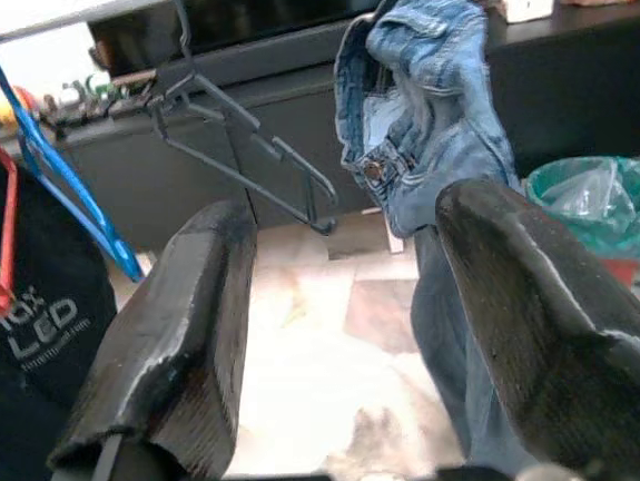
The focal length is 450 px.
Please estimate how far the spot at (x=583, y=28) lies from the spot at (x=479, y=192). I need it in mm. 1113
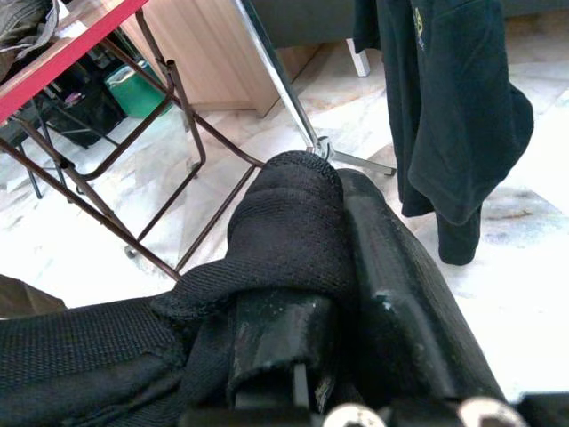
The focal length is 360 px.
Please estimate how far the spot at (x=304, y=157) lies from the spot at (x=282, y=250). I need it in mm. 32
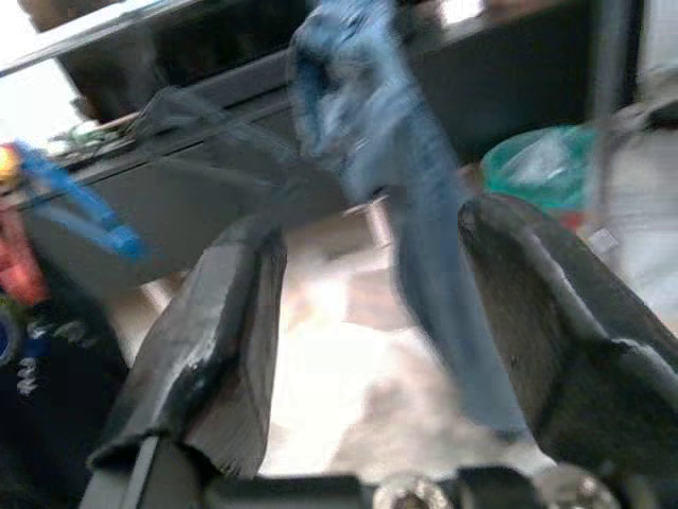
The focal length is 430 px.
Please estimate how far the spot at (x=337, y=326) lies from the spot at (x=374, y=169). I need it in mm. 814
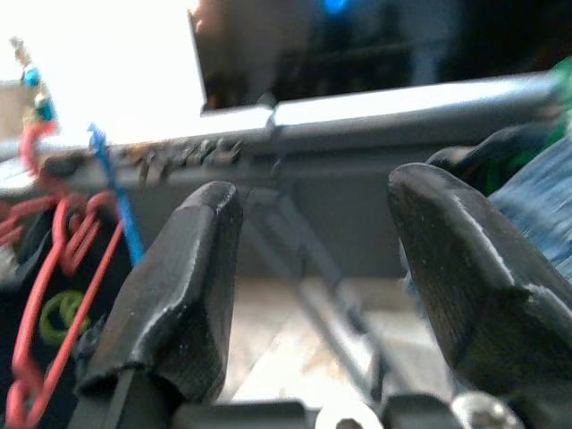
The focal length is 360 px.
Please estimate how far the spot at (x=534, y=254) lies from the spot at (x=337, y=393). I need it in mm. 1035
